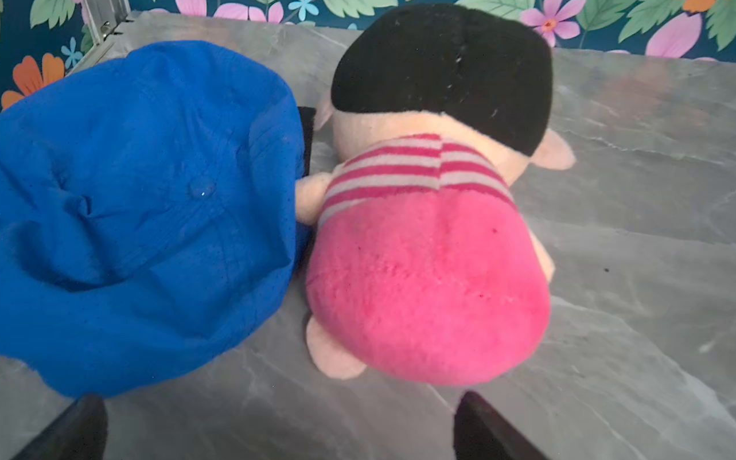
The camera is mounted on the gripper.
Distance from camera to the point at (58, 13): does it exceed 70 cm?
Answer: No.
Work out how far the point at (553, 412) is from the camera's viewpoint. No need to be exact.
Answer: 19 cm.
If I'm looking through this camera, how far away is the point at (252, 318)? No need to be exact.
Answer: 16 cm.
